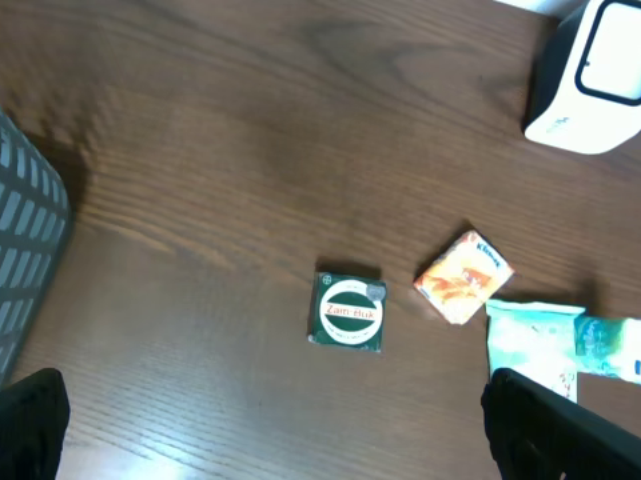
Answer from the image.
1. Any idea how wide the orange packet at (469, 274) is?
7.4 cm
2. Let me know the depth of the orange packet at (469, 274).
38.9 cm
